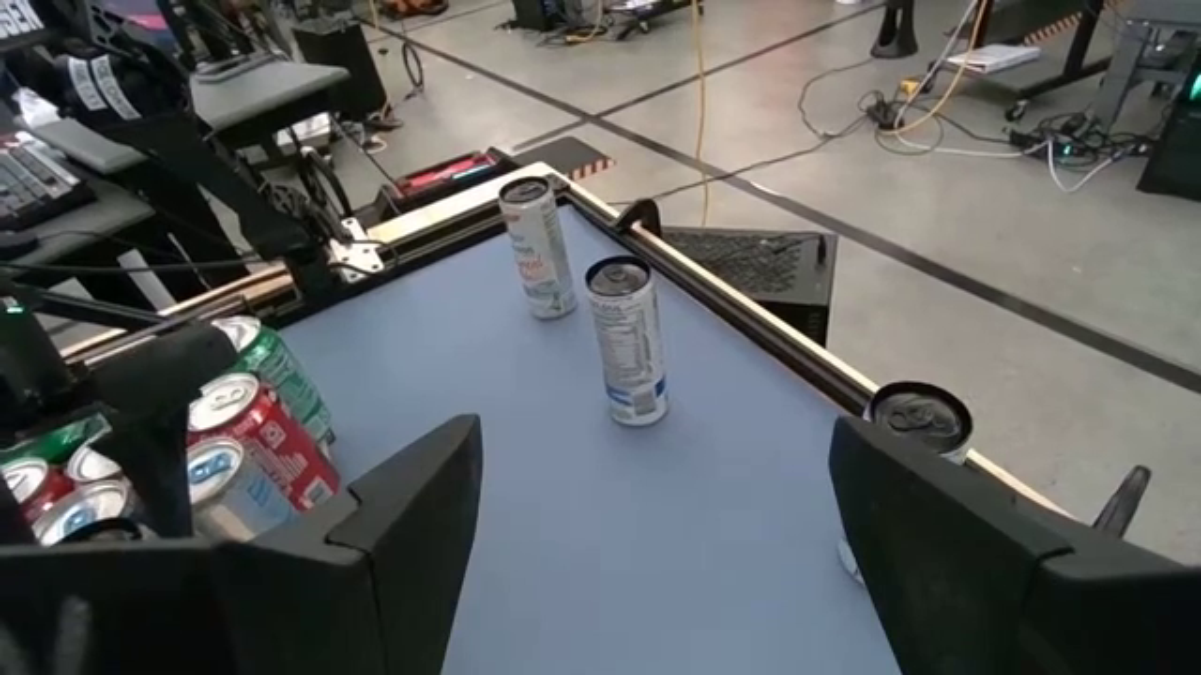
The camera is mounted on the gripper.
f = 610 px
[request] Judging by the image, how wide do you think the slim silver canned beverage at (620, 280) is in meters?
[reply] Approximately 0.049 m.
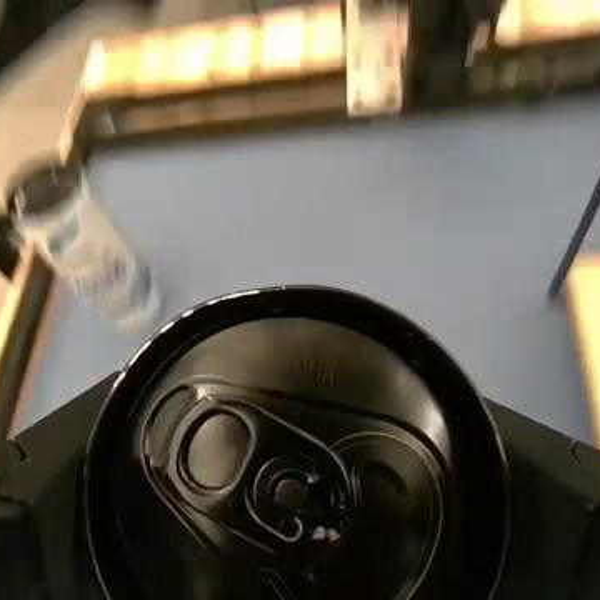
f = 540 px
[request] Judging by the image, how wide do you think the canned beverage at (59, 215) is in meters?
[reply] Approximately 0.054 m.
